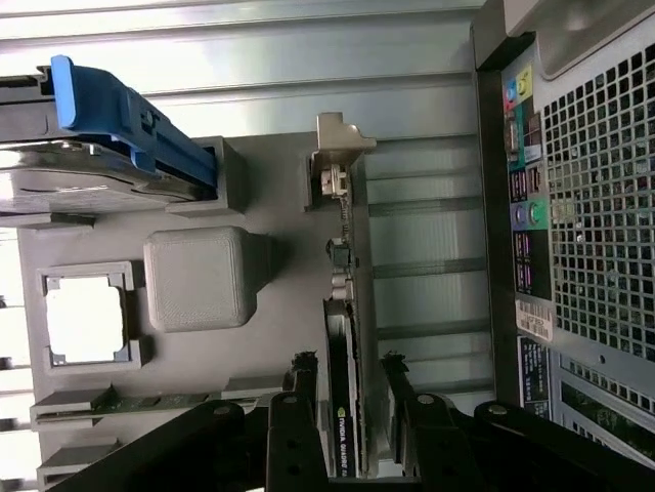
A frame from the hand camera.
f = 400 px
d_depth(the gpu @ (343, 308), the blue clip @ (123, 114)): 0.08 m.
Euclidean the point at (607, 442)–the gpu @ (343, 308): 0.14 m.
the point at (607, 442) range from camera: 0.19 m.
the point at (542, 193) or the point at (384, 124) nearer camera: The point at (542, 193).
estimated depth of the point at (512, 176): 0.24 m.
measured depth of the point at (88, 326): 0.24 m.
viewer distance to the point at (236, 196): 0.23 m.
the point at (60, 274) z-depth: 0.24 m.
